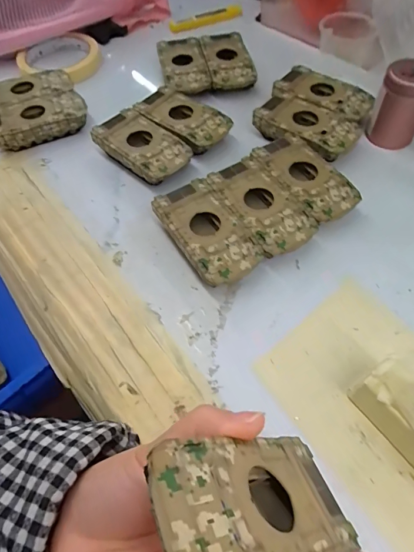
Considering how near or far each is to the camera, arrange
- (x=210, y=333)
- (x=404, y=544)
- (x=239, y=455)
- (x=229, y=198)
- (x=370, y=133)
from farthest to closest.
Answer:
1. (x=370, y=133)
2. (x=229, y=198)
3. (x=210, y=333)
4. (x=404, y=544)
5. (x=239, y=455)

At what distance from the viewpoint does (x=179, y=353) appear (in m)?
0.27

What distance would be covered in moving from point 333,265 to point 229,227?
88mm

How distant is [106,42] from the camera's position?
1.628 ft

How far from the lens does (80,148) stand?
393 mm

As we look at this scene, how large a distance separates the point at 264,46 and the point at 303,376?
0.49m

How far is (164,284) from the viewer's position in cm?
30.0

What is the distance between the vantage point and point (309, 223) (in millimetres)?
296

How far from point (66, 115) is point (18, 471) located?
0.33 metres

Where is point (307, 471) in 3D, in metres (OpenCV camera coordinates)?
(0.046, 0.090, 0.175)

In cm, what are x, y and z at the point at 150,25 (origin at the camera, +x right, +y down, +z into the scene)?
(-7.6, -34.1, 51.8)

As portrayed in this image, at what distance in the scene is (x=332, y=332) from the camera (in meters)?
0.27

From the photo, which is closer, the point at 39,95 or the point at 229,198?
the point at 229,198

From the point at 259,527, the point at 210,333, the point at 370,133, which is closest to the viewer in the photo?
the point at 259,527

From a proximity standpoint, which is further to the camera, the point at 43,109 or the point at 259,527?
the point at 43,109

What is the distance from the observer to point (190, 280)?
0.981 ft

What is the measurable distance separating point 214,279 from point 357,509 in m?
0.16

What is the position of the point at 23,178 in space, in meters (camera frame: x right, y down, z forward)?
(-0.177, -0.094, 0.367)

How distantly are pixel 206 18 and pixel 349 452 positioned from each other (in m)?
0.53

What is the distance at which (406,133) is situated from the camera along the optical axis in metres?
0.36

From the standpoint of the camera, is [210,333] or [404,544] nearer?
[404,544]

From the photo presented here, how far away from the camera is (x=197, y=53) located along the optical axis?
1.434ft

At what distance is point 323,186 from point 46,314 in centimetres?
24.2
